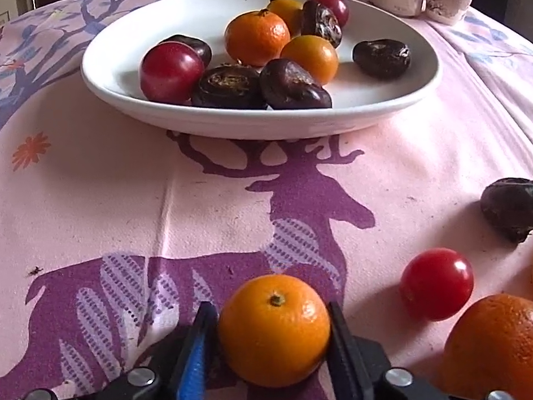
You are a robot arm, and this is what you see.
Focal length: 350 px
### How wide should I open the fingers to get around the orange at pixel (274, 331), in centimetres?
About 3.5 centimetres

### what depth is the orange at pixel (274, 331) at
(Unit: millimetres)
About 96 millimetres

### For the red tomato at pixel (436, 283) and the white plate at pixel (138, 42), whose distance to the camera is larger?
The white plate

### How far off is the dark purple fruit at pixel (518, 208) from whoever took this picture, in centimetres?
About 13.1 centimetres

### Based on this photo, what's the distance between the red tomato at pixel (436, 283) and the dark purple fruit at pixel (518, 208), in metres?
About 0.065 metres

